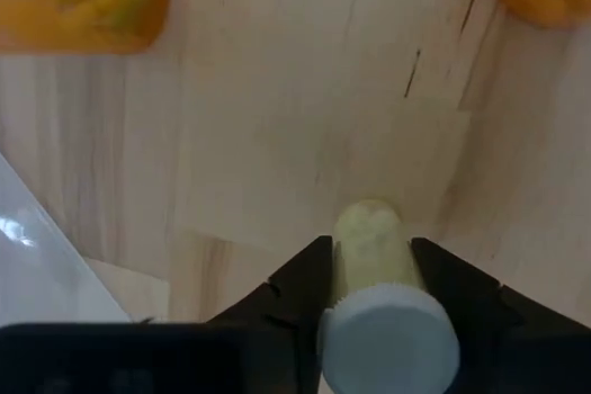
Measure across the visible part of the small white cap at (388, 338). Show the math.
Actual span ≈ 2.5 cm
Opposite edges: (322, 338), (456, 338)
Span in the image = 456 - 322 = 134 px
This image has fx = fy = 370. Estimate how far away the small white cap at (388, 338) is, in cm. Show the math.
Distance from the camera = focal length · actual span / span in the image = 370 · 2.5 / 134 = 6.9 cm
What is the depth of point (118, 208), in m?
0.140
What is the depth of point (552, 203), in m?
0.119
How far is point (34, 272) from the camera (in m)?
0.155
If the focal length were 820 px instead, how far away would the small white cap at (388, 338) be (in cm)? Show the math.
Distance from the camera = focal length · actual span / span in the image = 820 · 2.5 / 134 = 15.3 cm
